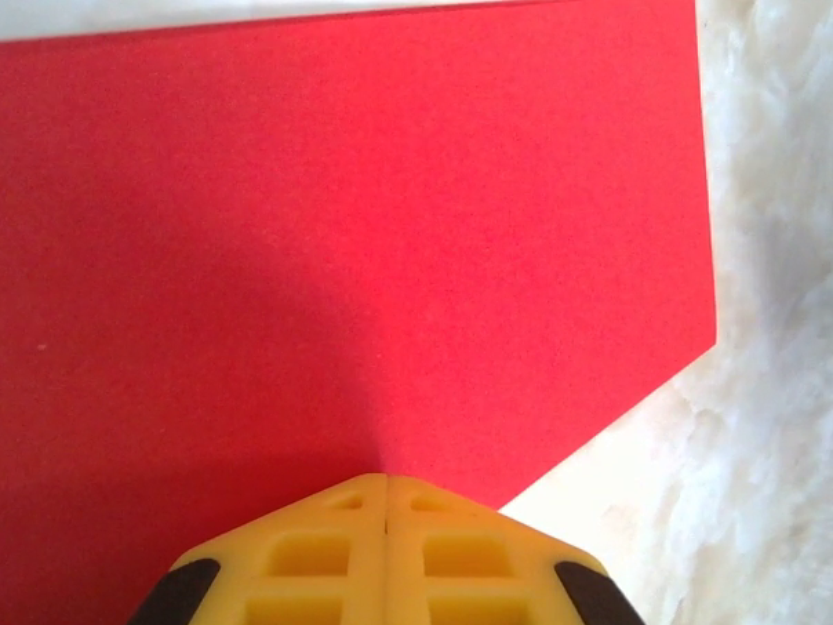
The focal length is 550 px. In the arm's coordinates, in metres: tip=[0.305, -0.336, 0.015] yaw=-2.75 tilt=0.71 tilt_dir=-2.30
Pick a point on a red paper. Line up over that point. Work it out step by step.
Red paper: at (273, 260)
Going straight down, the gripper lands at: (377, 496)
Error right in the image: about -0.019 m
Error up in the image: about 0.043 m
Image right, in the arm's axes = (cos(yaw), sin(yaw)) = (cos(-2.75), sin(-2.75)) = (-0.924, -0.382)
Image up, in the arm's axes = (-sin(yaw), cos(yaw)) = (0.382, -0.924)
Move = error right * image right + error up * image up = -0.019 * (-0.924, -0.382) + 0.043 * (0.382, -0.924) = (0.034, -0.032) m
Goal = tip + move = (0.305, -0.336) + (0.034, -0.032) = (0.339, -0.368) m
Length of the move = sqrt(0.034^2 + (-0.032)^2) = 0.047 m
Lined up before the move (within 0.02 m)? 0.047 >= 0.02, so no
